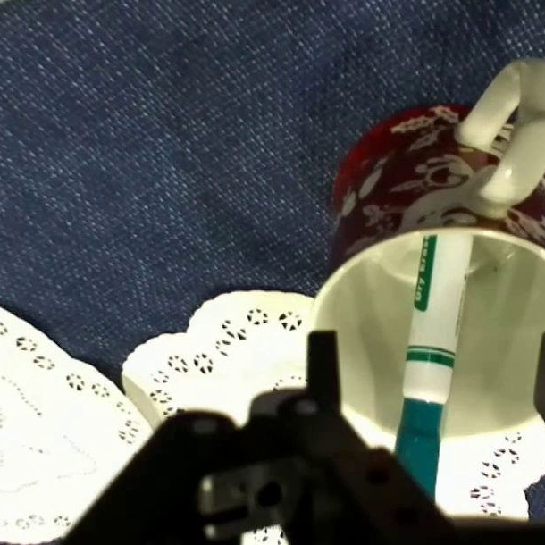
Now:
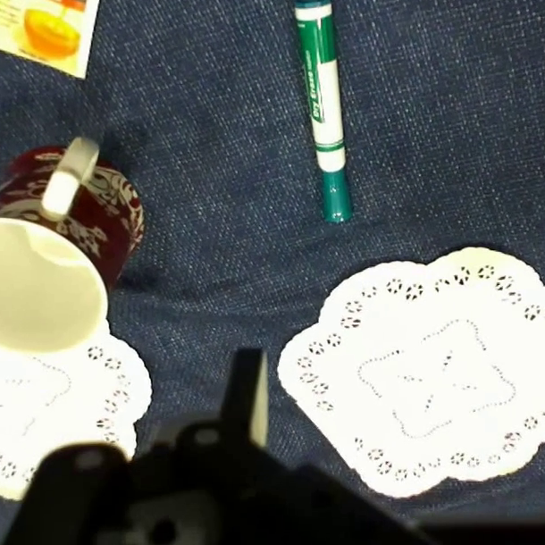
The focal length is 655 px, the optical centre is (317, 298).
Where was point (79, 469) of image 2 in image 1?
on the gripper
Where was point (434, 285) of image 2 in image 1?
out of view
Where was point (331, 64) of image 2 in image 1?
out of view
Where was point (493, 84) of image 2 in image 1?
out of view
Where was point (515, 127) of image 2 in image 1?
out of view
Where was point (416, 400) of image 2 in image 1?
out of view
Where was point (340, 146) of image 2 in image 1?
out of view
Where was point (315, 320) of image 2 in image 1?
out of view
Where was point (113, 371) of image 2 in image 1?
hidden
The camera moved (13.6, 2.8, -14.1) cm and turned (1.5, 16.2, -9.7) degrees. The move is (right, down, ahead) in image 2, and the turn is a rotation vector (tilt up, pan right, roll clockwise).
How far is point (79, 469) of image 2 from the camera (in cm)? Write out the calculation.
Same point in image 1: it moves with the camera, so can't triangulate
Estimated depth ≈ 10.4 cm
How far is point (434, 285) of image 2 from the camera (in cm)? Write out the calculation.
Same point in image 1: out of view, so can't triangulate
Estimated depth ≈ 46.3 cm
